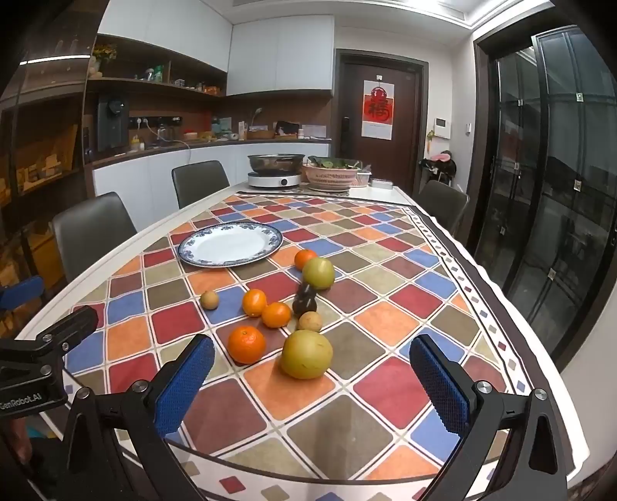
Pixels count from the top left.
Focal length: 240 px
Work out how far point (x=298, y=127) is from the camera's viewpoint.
2.064 m

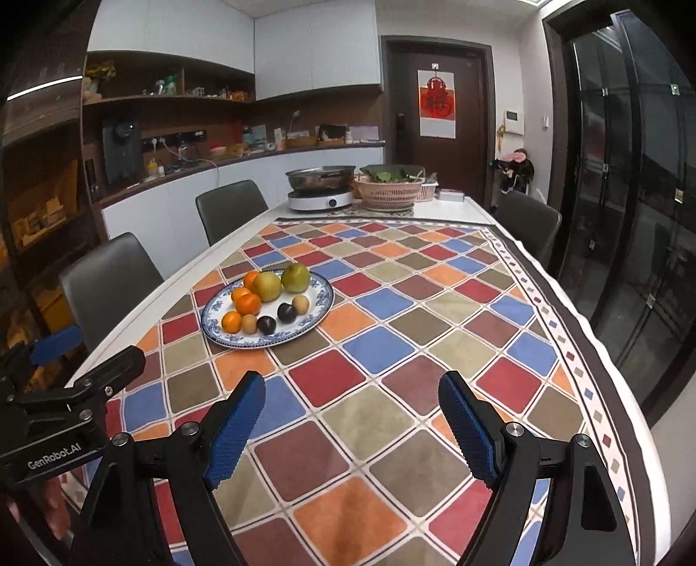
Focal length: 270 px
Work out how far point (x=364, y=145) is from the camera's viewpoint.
1.800 m

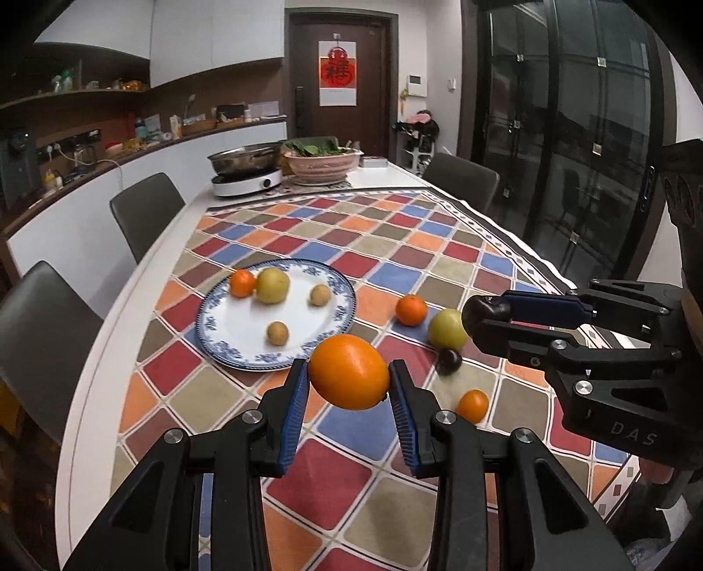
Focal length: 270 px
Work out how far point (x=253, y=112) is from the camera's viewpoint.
1.642 m

